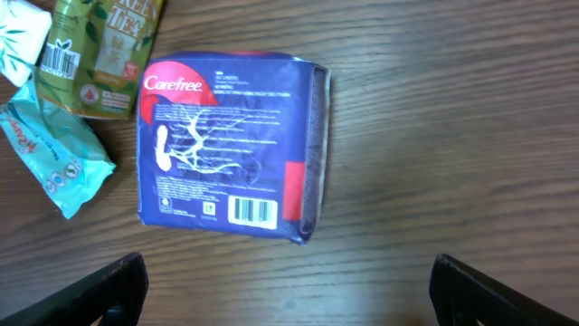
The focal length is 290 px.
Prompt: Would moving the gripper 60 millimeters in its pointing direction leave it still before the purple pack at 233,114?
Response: Yes.

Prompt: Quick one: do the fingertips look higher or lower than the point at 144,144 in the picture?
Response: Lower.

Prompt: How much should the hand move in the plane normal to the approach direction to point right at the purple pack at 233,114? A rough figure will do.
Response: Left 3 centimeters / up 2 centimeters.

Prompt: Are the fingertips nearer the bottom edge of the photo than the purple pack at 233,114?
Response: Yes.

